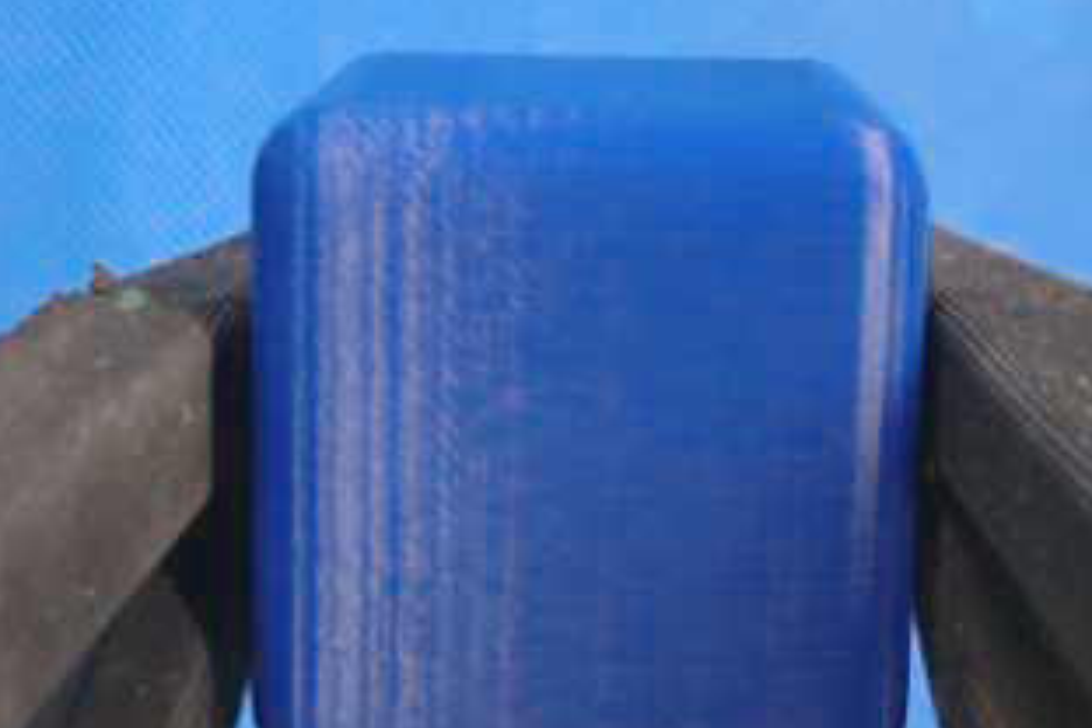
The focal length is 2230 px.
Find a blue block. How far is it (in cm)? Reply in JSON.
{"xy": [593, 309], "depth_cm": 12.1}
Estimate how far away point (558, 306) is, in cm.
12.1
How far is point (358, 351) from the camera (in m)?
0.121
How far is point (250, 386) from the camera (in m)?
0.134
